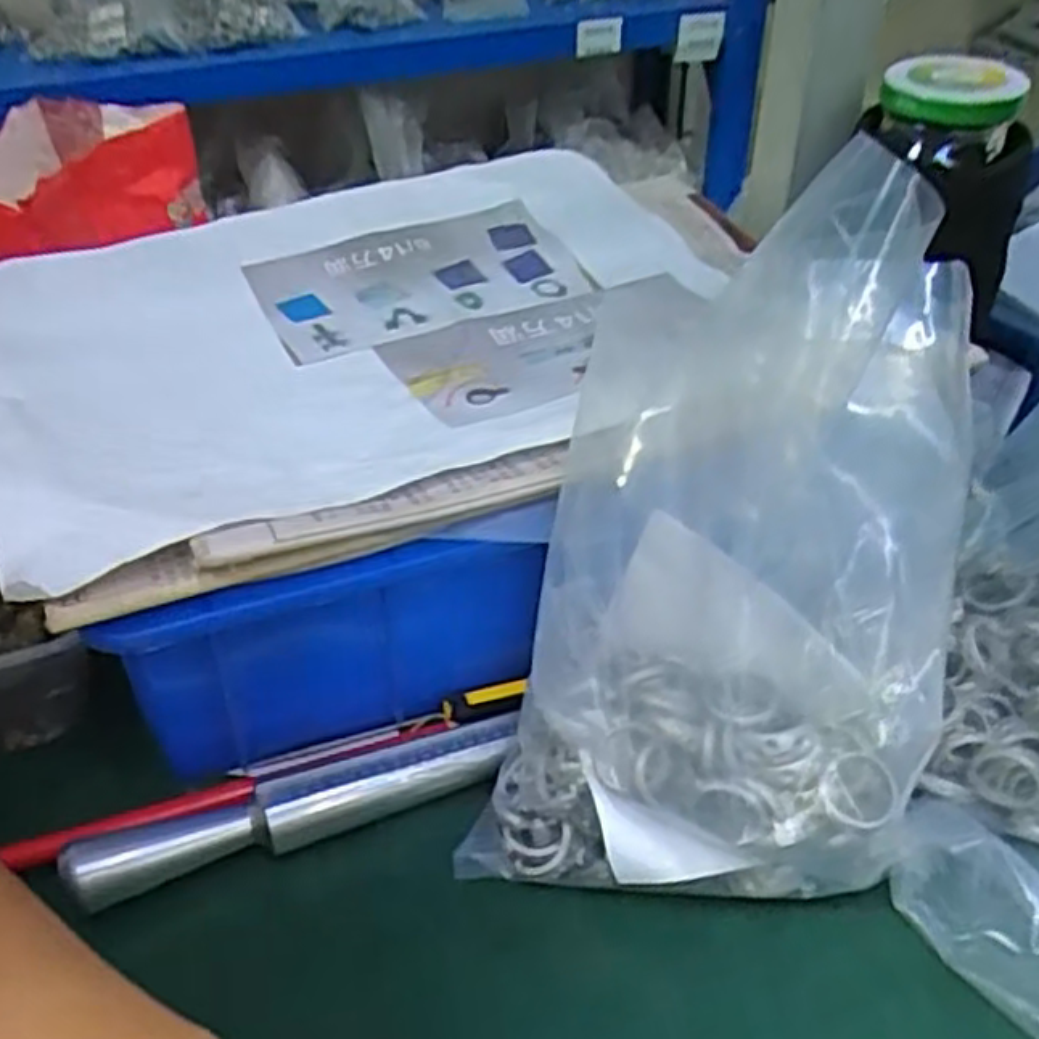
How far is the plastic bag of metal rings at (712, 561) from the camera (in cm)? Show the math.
Edge pixels: (875, 141), (679, 890)
Physical span ≈ 22.8 cm
Span in the image = √((875 − 679)² + (890 − 141)²) = 774 px
Focal length ≈ 1030 px
Distance from the camera = focal length × physical span / span in the image = 1030 × 22.8 / 774 = 30.3 cm
